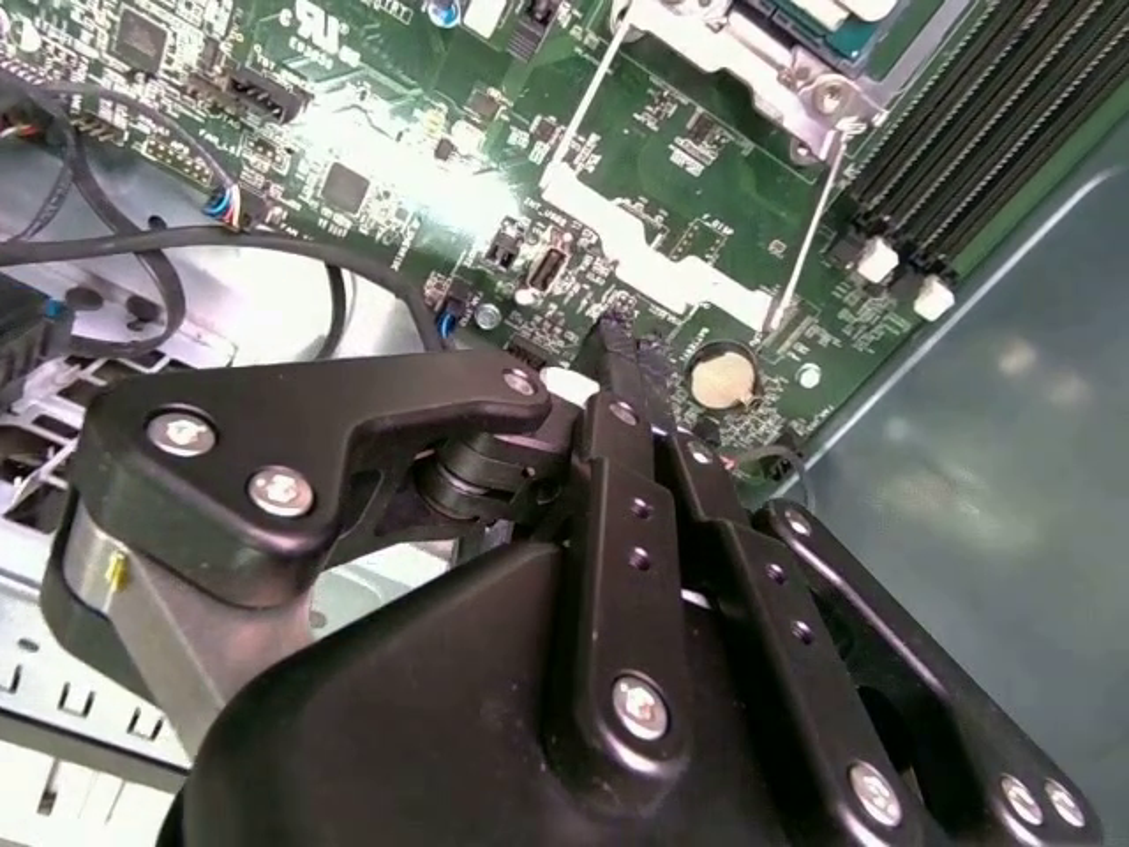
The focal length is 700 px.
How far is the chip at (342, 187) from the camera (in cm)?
18.7
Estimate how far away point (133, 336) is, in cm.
22.8
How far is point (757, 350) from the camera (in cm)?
21.5
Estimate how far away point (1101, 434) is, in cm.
19.6
